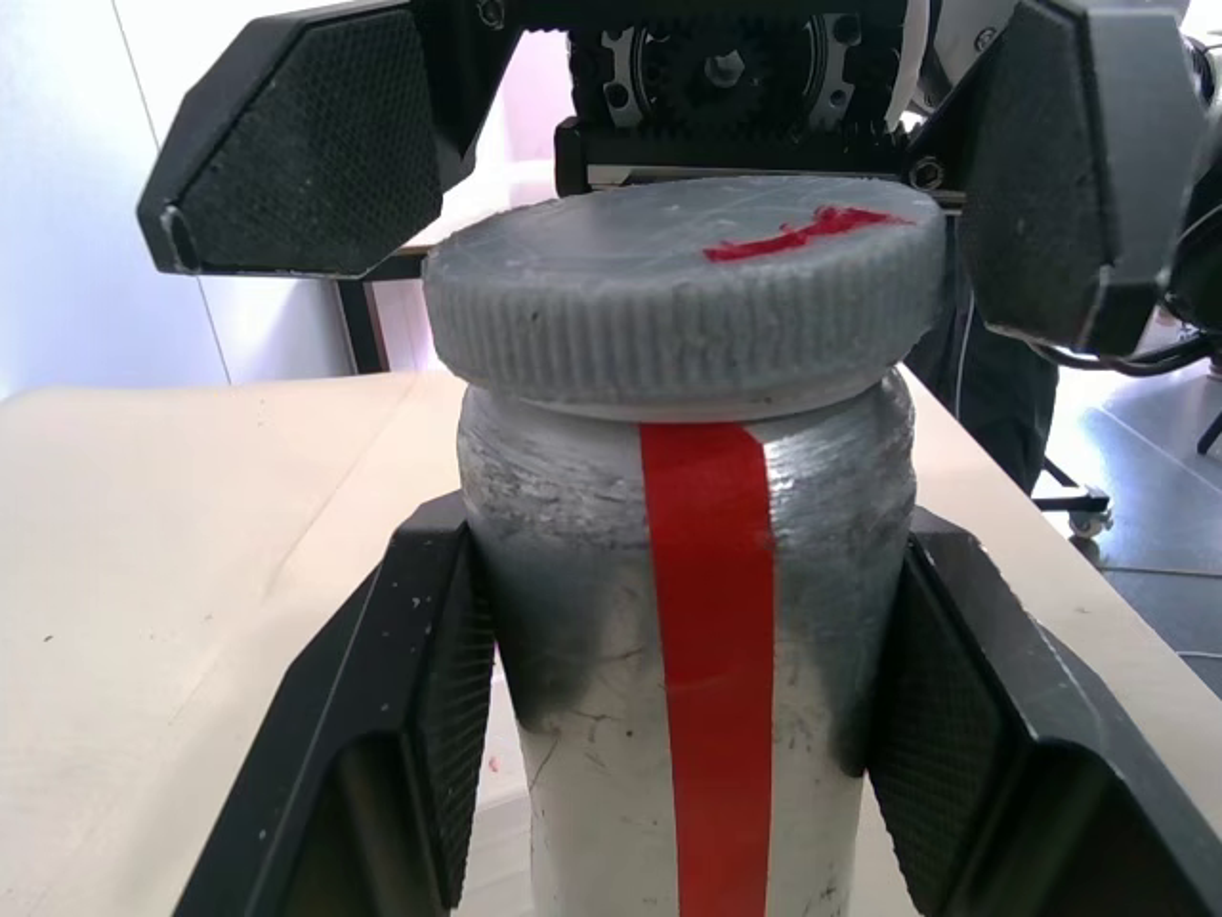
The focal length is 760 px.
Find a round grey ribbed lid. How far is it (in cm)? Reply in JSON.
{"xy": [634, 304], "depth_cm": 5.6}
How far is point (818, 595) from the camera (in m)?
0.065
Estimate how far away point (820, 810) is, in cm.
7.8
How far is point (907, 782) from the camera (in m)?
0.073
